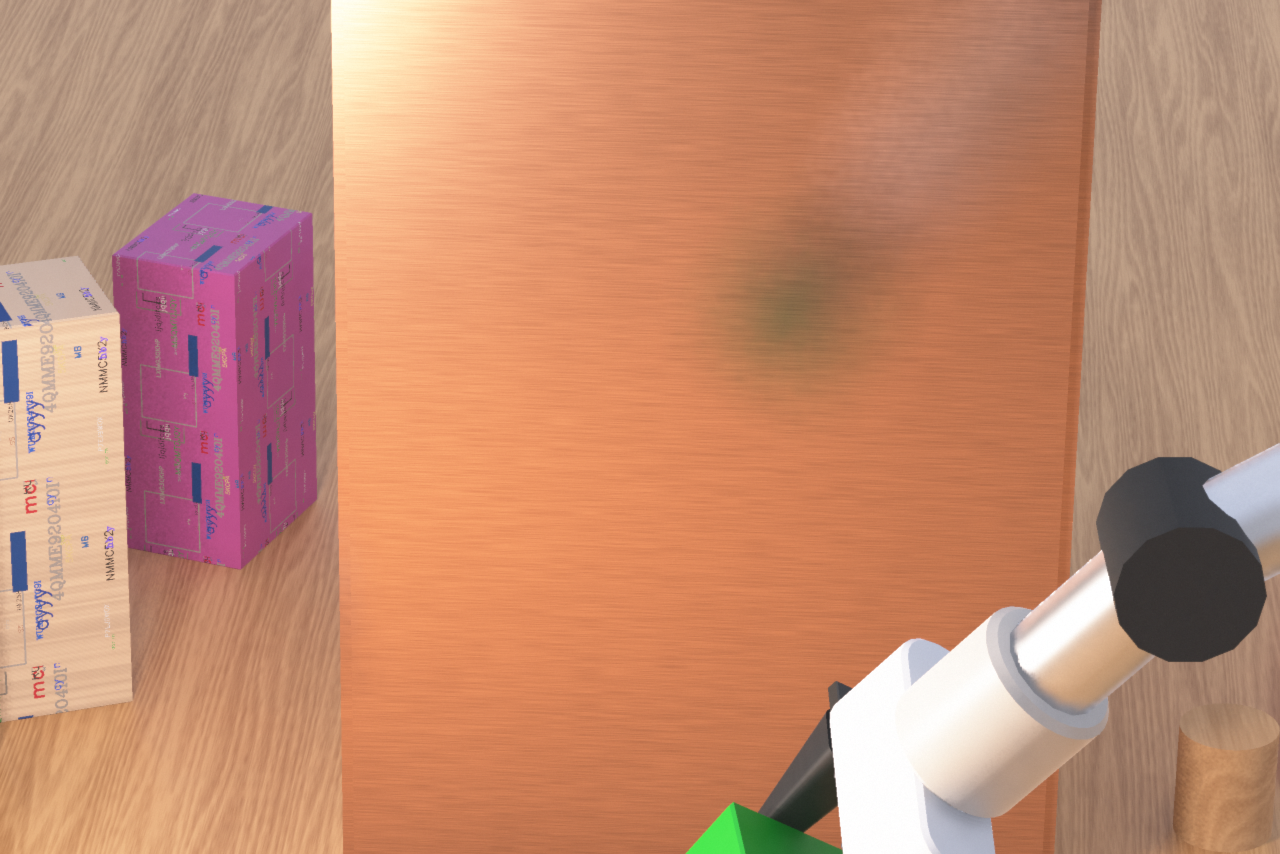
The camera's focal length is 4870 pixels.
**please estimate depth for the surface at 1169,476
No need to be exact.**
Approx. 1.7 m

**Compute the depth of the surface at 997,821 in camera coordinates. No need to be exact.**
Approx. 2.2 m

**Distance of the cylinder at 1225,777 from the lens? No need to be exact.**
Approx. 2.2 m

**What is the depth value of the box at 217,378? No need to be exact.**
Approx. 2.4 m

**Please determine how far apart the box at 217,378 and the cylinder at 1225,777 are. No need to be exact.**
Approx. 0.6 m

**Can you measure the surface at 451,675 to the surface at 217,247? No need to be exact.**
Approx. 0.4 m

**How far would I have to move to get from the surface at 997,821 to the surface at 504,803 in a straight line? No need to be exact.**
Approx. 0.2 m

